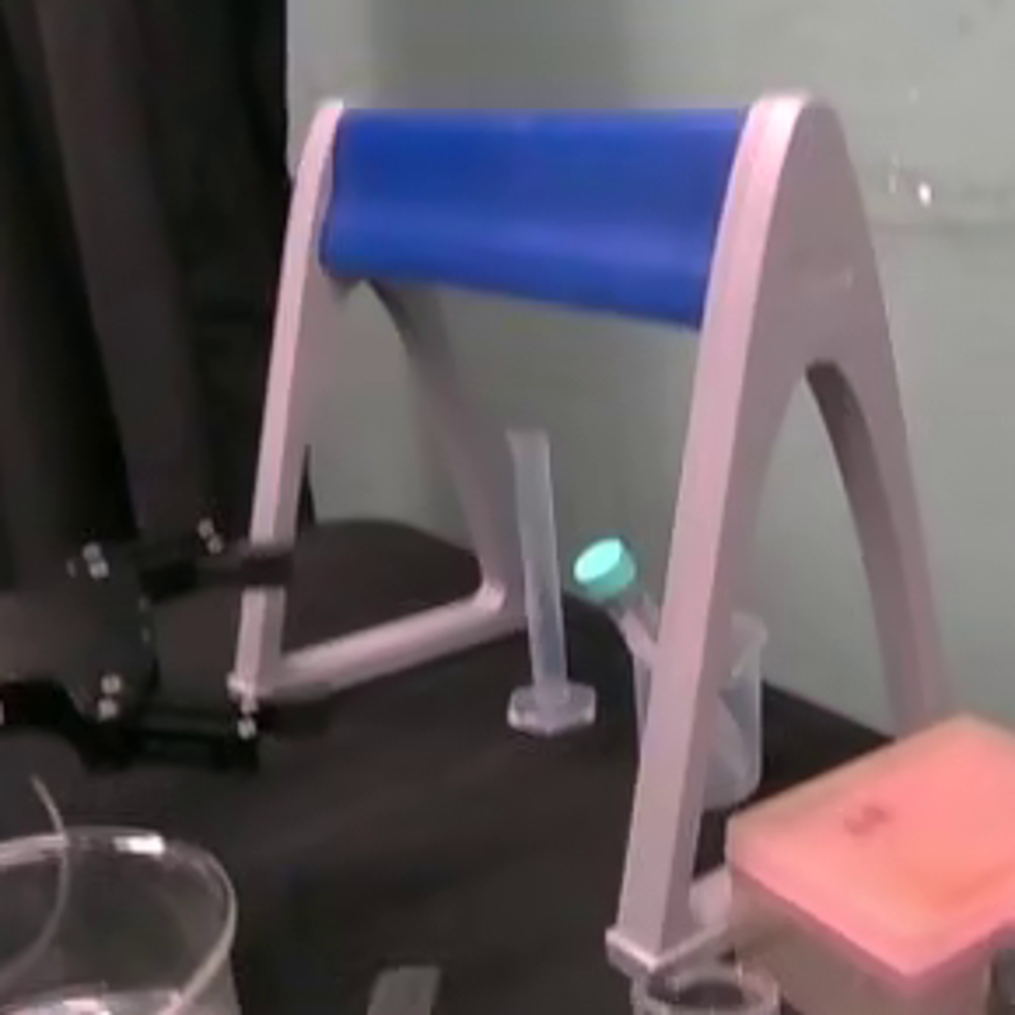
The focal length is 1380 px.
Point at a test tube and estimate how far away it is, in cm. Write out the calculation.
Pixel: (547, 708)
Edge pixels: (551, 474), (551, 733)
Apparent span = 733 - 474 = 259 px
Physical span ~ 11.9 cm
Depth = focal length * physical span / apparent span = 1380 * 11.9 / 259 = 63.4 cm
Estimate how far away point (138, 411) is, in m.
0.974
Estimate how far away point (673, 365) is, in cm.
109.6
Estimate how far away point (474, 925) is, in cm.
49.0
